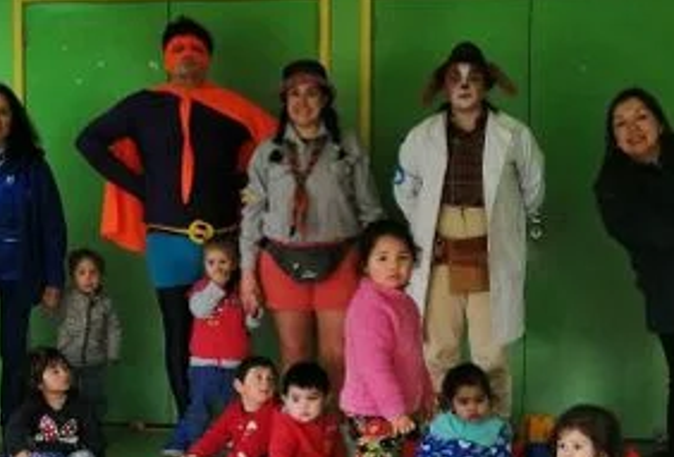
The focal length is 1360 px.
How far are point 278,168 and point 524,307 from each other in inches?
52.0

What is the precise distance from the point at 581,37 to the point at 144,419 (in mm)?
2692

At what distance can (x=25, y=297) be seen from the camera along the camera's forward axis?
5.68 m

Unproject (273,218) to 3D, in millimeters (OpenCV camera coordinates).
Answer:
(-247, -36, 5298)

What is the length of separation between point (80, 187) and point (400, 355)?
2.57 m

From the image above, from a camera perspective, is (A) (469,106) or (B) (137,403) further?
(B) (137,403)

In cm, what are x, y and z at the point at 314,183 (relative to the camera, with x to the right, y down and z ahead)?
(-9, -17, 527)

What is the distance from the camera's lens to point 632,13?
6120 millimetres

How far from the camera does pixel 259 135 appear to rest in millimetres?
5696

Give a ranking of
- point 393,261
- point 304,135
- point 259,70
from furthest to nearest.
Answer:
point 259,70, point 304,135, point 393,261

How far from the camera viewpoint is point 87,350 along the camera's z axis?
5794mm

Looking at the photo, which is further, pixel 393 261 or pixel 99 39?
pixel 99 39

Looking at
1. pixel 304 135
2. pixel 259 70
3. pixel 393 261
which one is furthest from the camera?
pixel 259 70

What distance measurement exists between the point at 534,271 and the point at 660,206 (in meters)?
1.74

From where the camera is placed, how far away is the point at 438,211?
17.5 feet

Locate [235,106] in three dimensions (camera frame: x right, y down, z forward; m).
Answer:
(-0.43, -0.51, 5.71)

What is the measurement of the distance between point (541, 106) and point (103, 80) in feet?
6.67

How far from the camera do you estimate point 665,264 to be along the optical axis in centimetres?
460

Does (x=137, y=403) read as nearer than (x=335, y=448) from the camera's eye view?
No

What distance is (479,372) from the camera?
4.86 metres

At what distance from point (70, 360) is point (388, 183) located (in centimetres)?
165

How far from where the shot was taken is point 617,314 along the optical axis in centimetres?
616

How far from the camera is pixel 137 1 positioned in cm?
638
